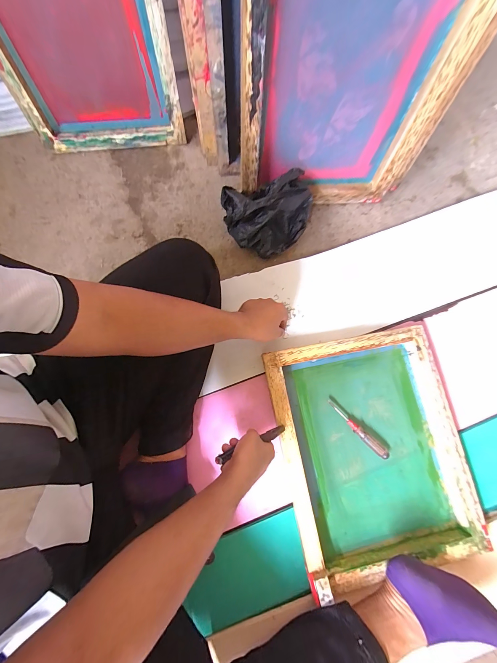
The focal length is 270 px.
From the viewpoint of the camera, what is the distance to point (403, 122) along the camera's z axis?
0.534 metres

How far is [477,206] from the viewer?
686 mm

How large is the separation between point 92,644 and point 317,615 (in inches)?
15.45

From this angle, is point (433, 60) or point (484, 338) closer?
point (433, 60)

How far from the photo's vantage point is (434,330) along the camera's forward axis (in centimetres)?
63.3

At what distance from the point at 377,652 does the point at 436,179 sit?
1.012 meters

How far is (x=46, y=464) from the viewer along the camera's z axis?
302 millimetres

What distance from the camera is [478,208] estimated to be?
2.248 feet

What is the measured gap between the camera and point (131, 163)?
701mm

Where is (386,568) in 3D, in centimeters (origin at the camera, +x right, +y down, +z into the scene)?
(25.4, 43.4, 48.7)

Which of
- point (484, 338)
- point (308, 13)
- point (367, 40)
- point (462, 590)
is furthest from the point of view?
point (484, 338)

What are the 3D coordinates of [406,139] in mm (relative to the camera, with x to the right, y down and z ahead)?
(322, -392, 540)

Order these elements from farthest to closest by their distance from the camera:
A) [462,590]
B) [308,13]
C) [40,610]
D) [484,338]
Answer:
[484,338] > [462,590] > [308,13] > [40,610]

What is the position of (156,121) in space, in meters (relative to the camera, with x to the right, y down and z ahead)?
(-0.232, -0.529, 0.670)

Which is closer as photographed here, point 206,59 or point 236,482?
point 236,482

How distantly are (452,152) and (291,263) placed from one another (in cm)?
56.4

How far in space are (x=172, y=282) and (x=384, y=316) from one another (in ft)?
1.627

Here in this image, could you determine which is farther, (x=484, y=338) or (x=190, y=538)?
(x=484, y=338)

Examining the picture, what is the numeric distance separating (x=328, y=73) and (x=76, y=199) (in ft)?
1.992

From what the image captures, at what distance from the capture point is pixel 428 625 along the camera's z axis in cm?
44.1

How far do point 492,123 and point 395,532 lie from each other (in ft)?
3.574

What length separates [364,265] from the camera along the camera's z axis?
0.668 metres

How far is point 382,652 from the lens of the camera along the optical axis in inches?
16.50
